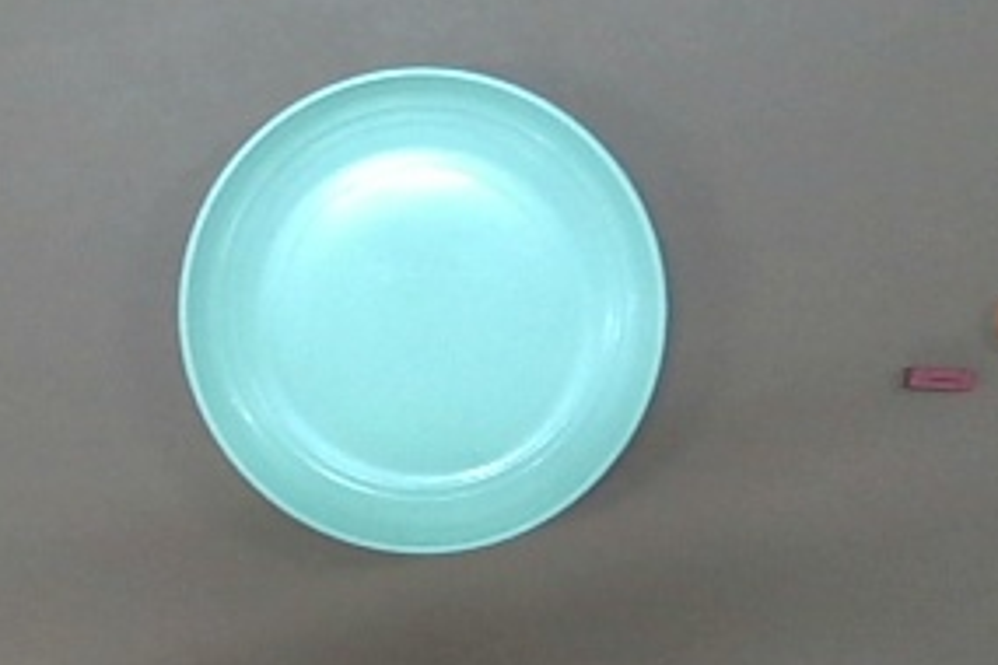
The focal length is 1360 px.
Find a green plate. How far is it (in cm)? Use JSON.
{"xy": [425, 295], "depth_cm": 56.7}
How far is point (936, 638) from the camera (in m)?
0.589
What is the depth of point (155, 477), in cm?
59.2
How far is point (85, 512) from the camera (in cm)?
59.6
